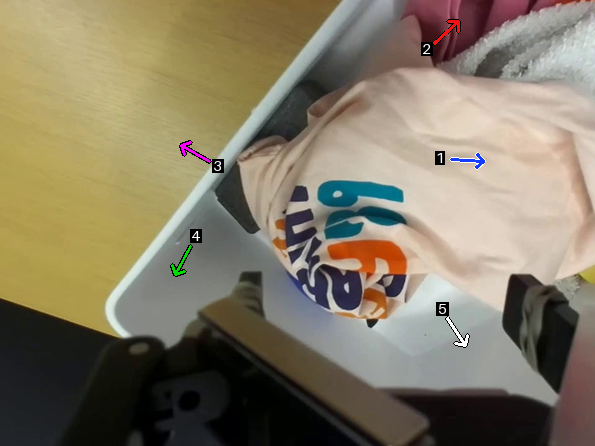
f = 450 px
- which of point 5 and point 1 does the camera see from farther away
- Point 5
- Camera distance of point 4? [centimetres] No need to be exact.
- 34 centimetres
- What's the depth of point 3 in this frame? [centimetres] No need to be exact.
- 39 centimetres
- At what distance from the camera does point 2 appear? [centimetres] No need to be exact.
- 25 centimetres
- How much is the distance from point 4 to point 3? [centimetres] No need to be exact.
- 12 centimetres
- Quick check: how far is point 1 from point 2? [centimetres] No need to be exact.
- 8 centimetres
